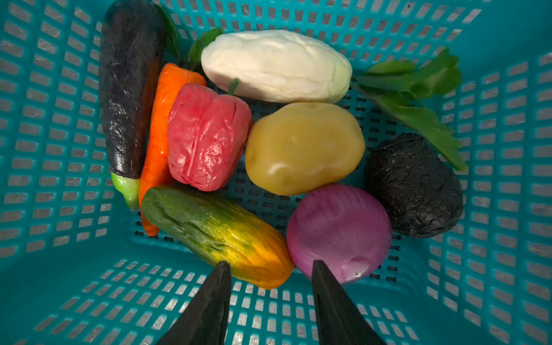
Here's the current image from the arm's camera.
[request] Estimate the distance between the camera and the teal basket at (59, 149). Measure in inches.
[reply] 5.8in
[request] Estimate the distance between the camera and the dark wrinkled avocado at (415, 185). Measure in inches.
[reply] 5.7in
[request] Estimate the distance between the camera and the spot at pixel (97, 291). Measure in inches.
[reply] 6.3in
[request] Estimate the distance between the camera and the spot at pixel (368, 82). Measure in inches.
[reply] 7.0in
